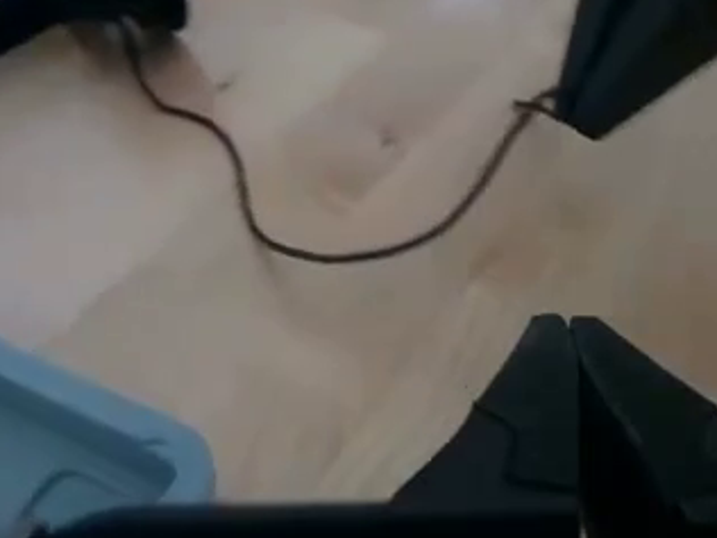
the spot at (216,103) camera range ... 11 in.
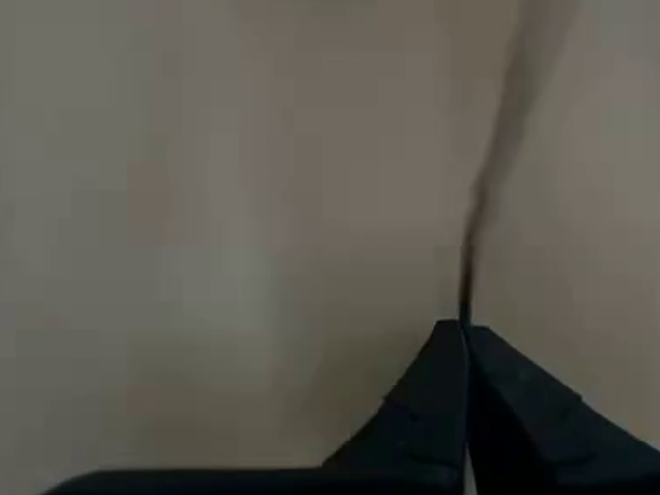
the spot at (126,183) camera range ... 5 in.
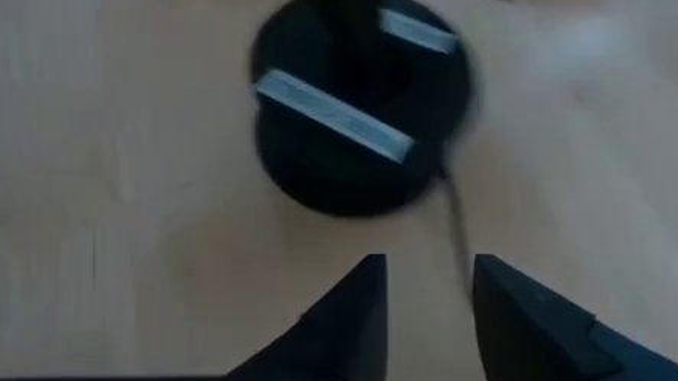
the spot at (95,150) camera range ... 6 in.
